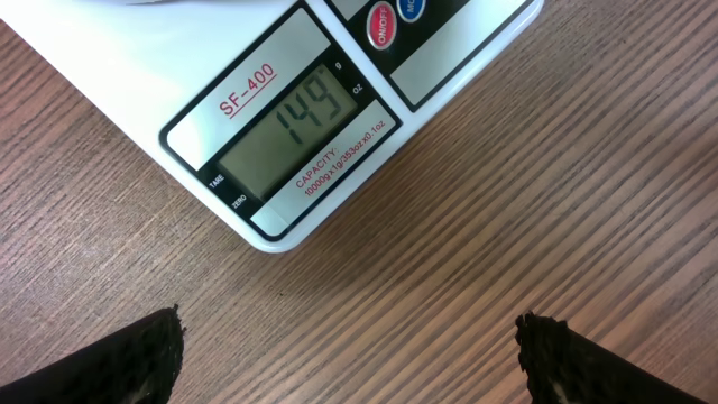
How long do you think the display seen at column 285, row 136 is? Roughly 5.0cm
will need to grip the display seen at column 285, row 136, how wide is it Roughly 2.0cm
At what distance from the camera does the display seen at column 285, row 136 appear? Roughly 13.0cm
depth from camera for the scale seen at column 270, row 93 Roughly 12.5cm
